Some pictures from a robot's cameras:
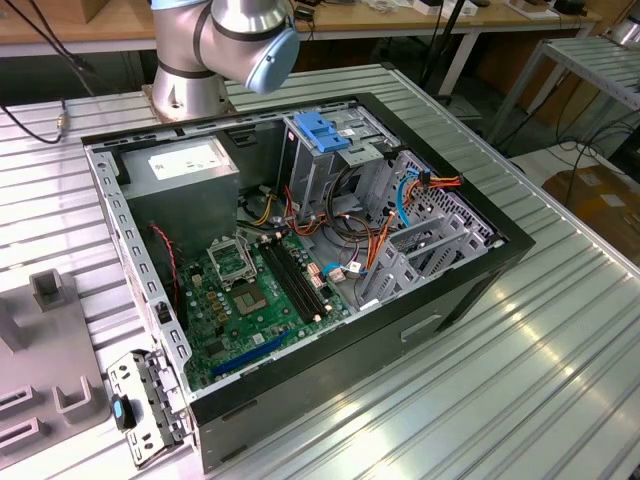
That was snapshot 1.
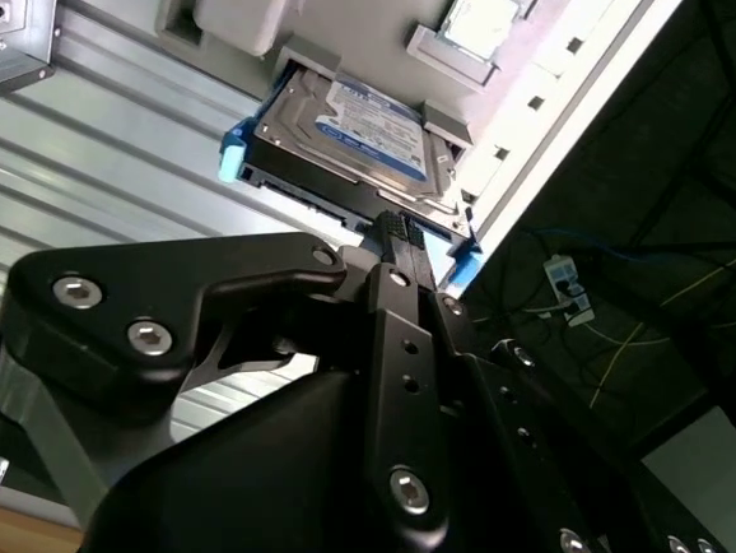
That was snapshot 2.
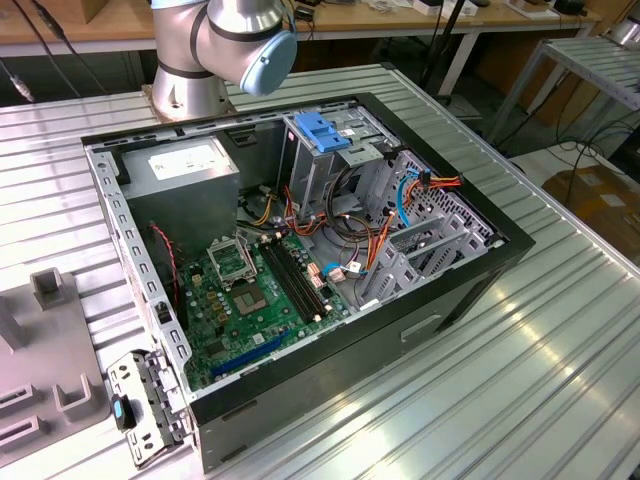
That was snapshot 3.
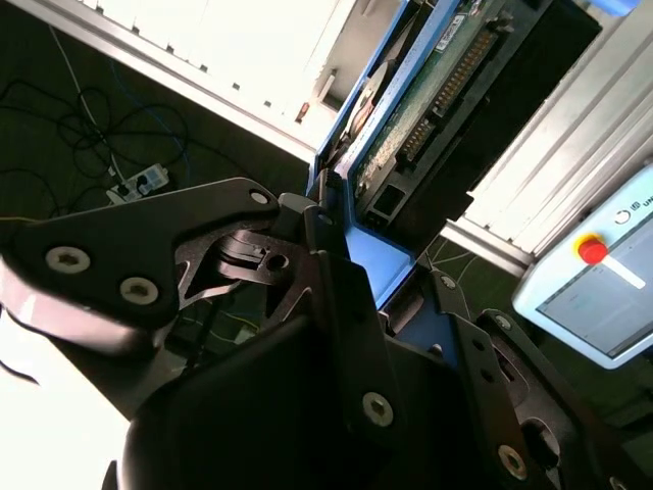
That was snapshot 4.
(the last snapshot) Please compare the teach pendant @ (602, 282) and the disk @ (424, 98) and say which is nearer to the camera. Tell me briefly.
I'd say the disk.
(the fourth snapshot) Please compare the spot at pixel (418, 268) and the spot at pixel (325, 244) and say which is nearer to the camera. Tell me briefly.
Looks like the spot at pixel (325, 244).
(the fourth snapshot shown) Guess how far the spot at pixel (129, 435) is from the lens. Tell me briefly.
About 56 millimeters from the camera.
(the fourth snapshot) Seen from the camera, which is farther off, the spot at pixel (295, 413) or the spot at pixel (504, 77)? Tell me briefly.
The spot at pixel (504, 77), it's more distant.
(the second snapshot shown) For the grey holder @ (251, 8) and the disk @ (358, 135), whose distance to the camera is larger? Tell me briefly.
The disk is further away.
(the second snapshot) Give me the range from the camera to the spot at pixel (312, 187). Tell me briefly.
I'd estimate 209 millimeters.
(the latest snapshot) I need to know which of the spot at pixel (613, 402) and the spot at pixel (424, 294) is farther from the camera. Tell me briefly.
Farther: the spot at pixel (613, 402)
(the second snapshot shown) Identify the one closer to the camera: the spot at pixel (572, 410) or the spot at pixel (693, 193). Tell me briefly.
That would be the spot at pixel (572, 410).
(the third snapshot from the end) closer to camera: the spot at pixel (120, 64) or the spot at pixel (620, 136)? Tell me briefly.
The closer one is the spot at pixel (120, 64).
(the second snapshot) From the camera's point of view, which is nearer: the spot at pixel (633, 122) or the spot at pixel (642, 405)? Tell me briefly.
The spot at pixel (633, 122) is closest.
